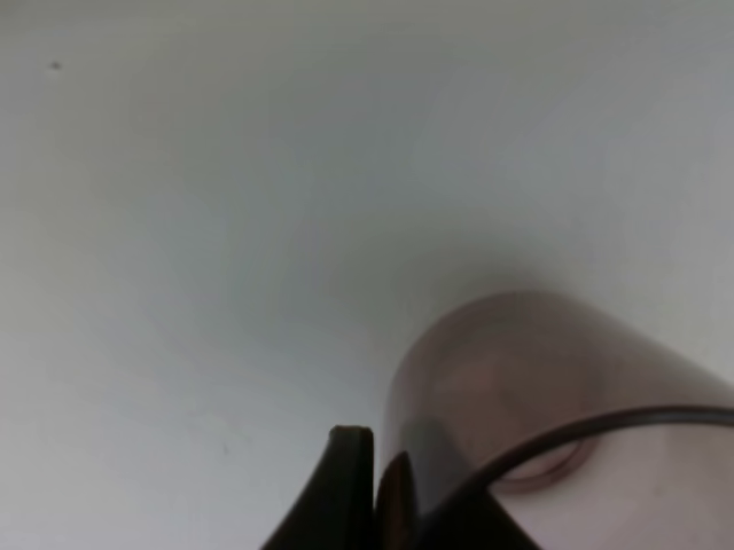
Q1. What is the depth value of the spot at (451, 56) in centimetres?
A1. 16.4 centimeters

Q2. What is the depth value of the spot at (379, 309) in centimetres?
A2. 17.2 centimeters

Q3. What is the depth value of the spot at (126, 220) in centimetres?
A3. 17.0 centimeters

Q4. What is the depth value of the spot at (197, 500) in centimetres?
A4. 17.9 centimeters

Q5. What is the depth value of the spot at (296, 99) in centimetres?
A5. 16.6 centimeters

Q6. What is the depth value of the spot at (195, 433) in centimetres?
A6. 17.7 centimeters

